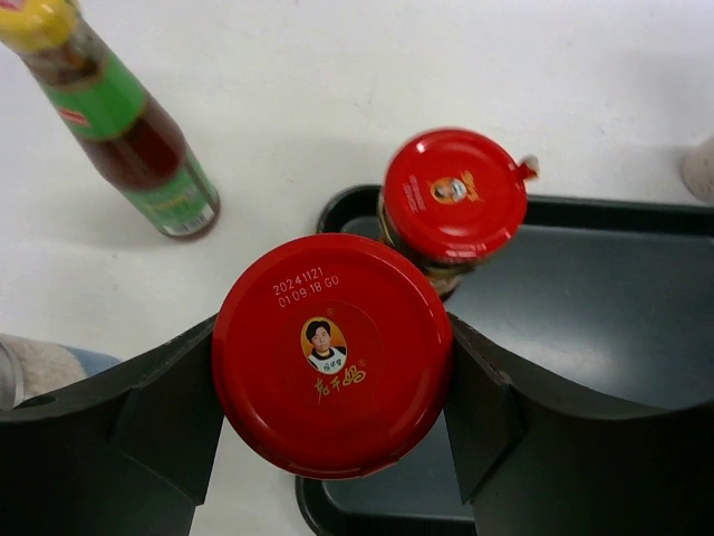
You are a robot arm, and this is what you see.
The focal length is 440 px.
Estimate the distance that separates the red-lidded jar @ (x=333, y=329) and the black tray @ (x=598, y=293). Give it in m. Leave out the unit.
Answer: 0.284
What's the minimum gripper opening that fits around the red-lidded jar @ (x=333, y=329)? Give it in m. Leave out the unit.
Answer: 0.064
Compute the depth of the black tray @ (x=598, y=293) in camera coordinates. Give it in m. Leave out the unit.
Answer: 0.326
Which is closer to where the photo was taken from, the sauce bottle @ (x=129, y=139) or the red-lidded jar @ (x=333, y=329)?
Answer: red-lidded jar
